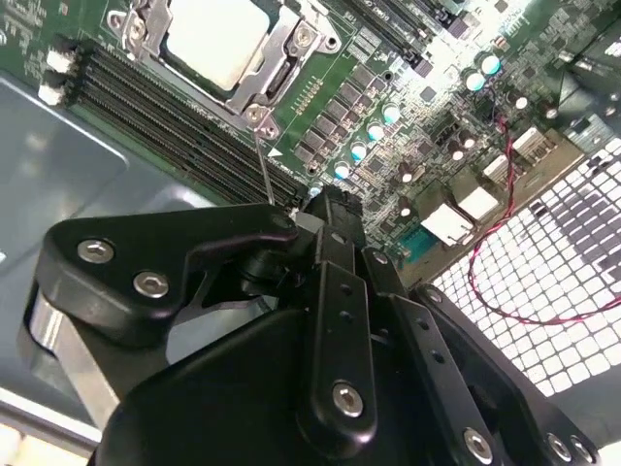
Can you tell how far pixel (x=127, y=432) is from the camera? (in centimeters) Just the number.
5.0
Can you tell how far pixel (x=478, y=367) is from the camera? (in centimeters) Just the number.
9.8
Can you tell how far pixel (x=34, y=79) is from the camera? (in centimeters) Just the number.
21.4
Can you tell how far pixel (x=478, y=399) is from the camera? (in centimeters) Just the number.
9.5
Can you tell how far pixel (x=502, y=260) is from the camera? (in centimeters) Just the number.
17.6
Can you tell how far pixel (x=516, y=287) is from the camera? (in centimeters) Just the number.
16.0
